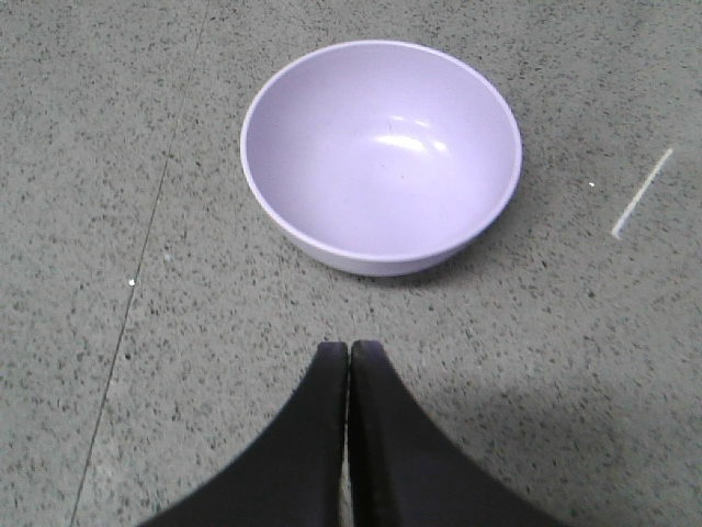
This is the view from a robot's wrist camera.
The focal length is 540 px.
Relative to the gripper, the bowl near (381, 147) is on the right.
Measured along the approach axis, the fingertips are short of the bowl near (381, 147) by 0.21 meters.
